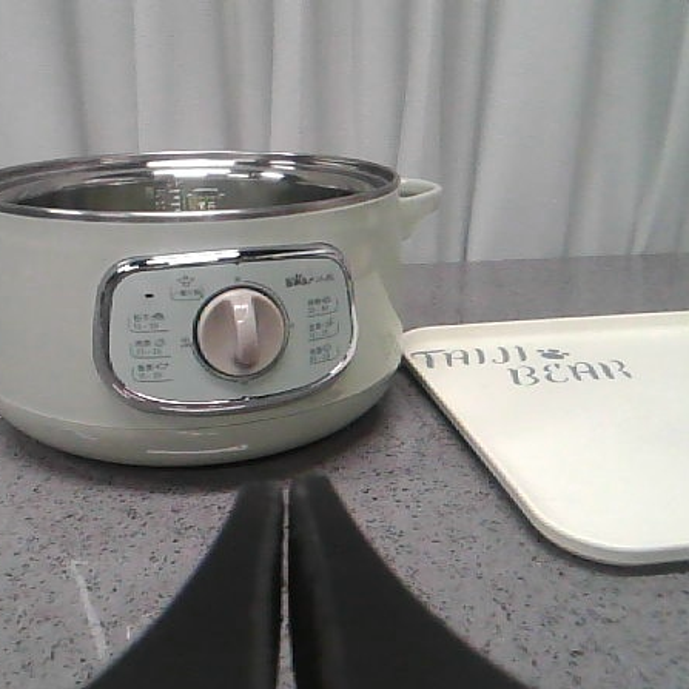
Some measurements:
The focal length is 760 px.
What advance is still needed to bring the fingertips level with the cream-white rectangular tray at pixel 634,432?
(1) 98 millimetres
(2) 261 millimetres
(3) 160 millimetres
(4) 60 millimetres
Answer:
(2) 261 millimetres
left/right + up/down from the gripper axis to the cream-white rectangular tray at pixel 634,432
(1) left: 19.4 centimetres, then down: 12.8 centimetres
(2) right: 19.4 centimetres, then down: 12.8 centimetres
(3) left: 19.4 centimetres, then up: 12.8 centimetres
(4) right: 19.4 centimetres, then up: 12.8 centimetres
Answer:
(2) right: 19.4 centimetres, then down: 12.8 centimetres
